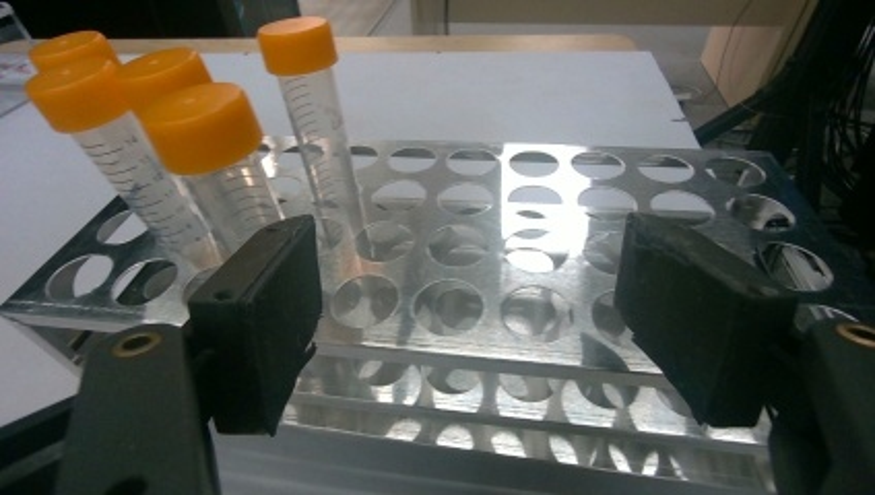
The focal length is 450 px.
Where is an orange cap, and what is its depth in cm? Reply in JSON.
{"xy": [296, 40], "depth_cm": 12.1}
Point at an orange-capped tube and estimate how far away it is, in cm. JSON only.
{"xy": [81, 46], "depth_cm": 13.0}
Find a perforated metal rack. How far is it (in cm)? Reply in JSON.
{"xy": [481, 357], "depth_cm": 10.8}
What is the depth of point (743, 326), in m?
0.068
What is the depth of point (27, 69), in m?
0.412
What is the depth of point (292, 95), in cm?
13.2
